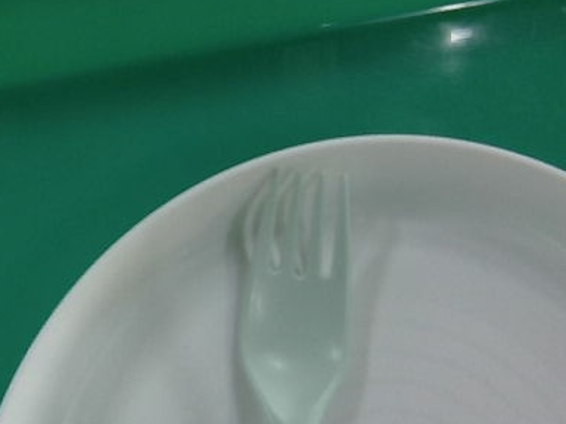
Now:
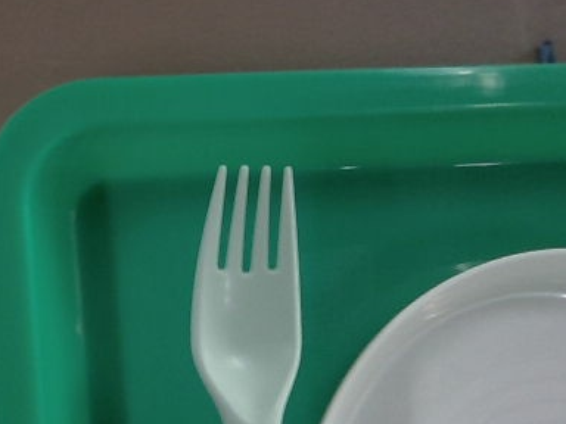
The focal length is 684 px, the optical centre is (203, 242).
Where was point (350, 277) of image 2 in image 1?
[64, 222]
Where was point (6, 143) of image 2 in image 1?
out of view
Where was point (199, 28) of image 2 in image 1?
out of view
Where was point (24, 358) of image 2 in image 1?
out of view
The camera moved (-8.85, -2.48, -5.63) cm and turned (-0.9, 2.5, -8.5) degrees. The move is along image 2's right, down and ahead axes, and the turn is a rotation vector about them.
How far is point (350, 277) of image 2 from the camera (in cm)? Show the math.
Match in image 1: (64, 222)
Lens distortion: small
With the camera's turn undone = (64, 222) rotated by (0.9, -2.5, 8.5) degrees = (38, 188)
Parallax in x = 38 - 350 = -312 px
Pixels from centre = 38 - 203 = -165 px
Depth = (focal length · move right - pixels from centre · move ahead) / parallax = (684 · (-8.85) - (-165) · (-5.63)) / (-312) = (-6053.4 - 928.95) / (-312) = -6982.35 / (-312) = 22.4 cm
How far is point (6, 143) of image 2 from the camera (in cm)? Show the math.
Match in image 1: out of view, so can't triangulate
Depth by eye ≈ 18.6 cm
